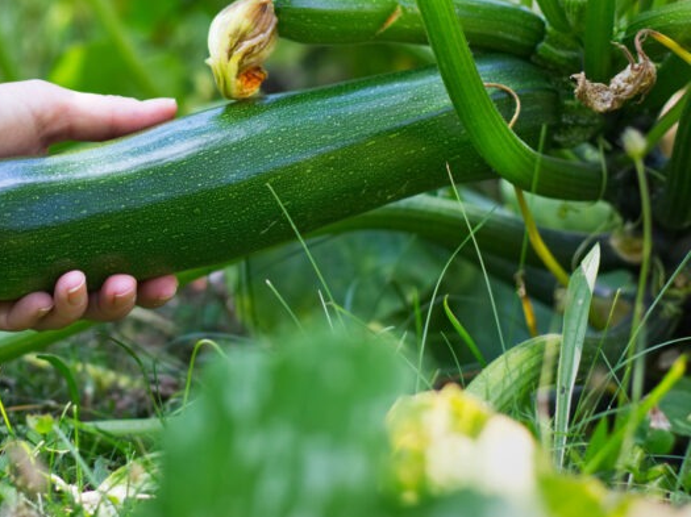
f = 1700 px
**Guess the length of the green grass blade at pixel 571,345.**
88 mm

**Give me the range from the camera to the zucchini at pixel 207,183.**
782 mm

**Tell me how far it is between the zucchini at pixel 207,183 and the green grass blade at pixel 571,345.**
187 mm

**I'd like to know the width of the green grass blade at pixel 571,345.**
9 mm

